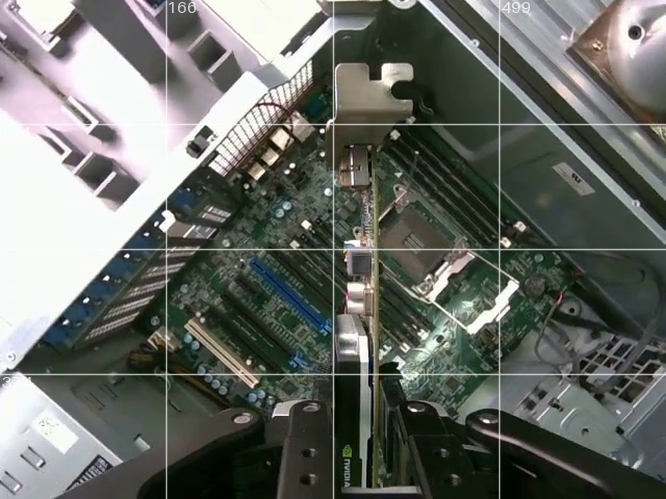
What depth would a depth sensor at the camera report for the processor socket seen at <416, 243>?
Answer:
39.4 cm
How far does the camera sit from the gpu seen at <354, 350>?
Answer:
14.1 cm
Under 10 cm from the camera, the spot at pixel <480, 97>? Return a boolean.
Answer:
false
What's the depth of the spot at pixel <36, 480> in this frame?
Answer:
24.4 cm
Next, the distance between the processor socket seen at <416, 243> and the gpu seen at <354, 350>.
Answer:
26.7 cm
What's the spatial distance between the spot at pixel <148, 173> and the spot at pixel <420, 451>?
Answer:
39.4 cm
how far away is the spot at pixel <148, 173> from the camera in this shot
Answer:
40.2 cm
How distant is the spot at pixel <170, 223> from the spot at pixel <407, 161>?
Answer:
22.5 cm
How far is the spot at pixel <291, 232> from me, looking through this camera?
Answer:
38.8 cm
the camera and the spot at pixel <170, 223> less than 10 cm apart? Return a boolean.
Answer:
false
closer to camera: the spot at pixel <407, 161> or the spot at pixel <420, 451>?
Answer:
the spot at pixel <420, 451>
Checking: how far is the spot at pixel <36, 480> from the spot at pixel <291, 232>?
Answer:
25.5 cm
